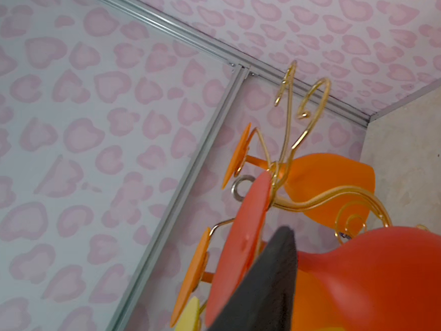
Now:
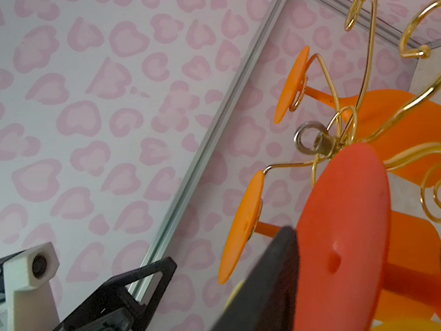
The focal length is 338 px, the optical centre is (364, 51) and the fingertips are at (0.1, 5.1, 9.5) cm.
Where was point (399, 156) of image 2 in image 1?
[315, 198]
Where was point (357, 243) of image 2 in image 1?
[254, 229]
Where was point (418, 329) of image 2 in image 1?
out of view
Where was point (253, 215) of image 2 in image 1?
[193, 278]
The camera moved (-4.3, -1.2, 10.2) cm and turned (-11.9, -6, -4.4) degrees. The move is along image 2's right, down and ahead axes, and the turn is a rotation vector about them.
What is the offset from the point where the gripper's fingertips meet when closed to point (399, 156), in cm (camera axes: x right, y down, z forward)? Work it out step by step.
In image 1: (315, 198)
Lens distortion: small
With the camera's turn undone = (315, 198) rotated by (11.9, 6, 4.4) degrees = (345, 117)
Parallax in x = 345 - 399 = -54 px
Pixels from centre = 345 - 364 = -19 px
Depth = (focal length * move right - pixels from centre * move ahead) / parallax = (338 * (-4.3) - (-19) * 10.2) / (-54) = (-1453.4 - (-193.8)) / (-54) = -1259.6 / (-54) = 23.3 cm
Right of the camera ~ 2.4 cm
Down from the camera ~ 6.8 cm
From the fingertips = (right, down, depth) - fingertips = (2.4, 6.8, 23.3) - (0.1, 5.1, 9.5) = (2.3, 1.7, 13.8) cm
Between the fingers? no
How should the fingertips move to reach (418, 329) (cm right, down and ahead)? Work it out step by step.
In image 1: out of view, so can't triangulate
Estimated depth ~ 20.6 cm
Right of the camera ~ 3.2 cm
Down from the camera ~ 15.8 cm
From the fingertips = (right, down, depth) - fingertips = (3.2, 15.8, 20.6) - (0.1, 5.1, 9.5) = (3.1, 10.7, 11.1) cm
Between the fingers? no
